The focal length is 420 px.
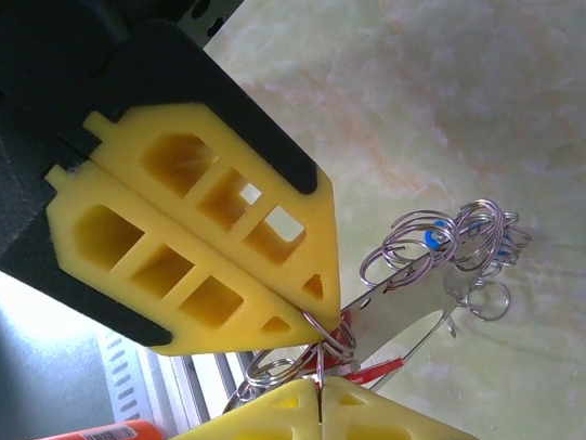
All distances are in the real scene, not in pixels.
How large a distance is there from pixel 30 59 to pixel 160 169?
25 millimetres

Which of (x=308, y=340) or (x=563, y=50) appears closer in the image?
(x=308, y=340)

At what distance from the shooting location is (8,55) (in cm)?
6.5

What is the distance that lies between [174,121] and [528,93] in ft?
0.876

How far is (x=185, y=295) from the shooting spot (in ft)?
0.273

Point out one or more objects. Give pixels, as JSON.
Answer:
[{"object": "silvery keyring", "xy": [327, 337]}]

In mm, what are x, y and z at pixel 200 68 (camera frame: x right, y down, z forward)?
(-15, -24, 70)

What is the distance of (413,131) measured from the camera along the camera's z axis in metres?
0.295

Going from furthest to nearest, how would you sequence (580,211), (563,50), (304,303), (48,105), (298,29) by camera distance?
(298,29)
(563,50)
(580,211)
(304,303)
(48,105)

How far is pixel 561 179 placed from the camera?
0.244 metres

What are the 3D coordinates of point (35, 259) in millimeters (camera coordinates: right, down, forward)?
(-45, 7, 76)

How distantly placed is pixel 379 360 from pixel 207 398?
0.138 m

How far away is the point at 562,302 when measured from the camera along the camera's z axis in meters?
0.228

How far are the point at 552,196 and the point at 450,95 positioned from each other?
97 millimetres

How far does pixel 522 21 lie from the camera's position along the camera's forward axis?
280mm

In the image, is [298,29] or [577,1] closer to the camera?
[577,1]

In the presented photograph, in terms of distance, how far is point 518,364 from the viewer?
0.230 meters

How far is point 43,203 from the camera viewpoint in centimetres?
7.3
